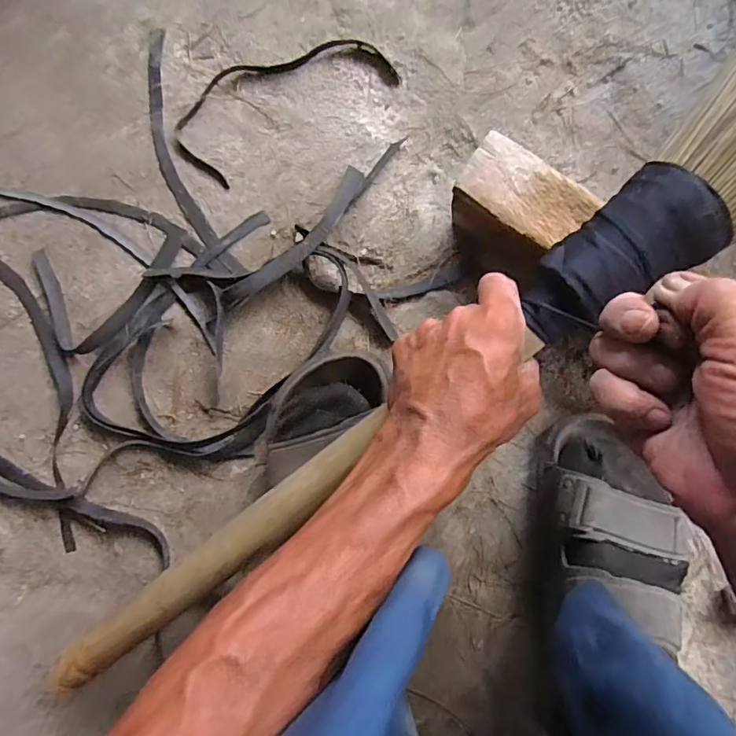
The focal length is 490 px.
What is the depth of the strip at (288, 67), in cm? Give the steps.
Edges: (180, 156), (368, 42)
Actual span ≈ 20.6 cm
Span in pixels = sqrt((368 - 180)^2 + (156 - 42)^2) = 220 px
Distance = focal length * actual span / span in pixels = 490 * 20.6 / 220 = 45.9 cm
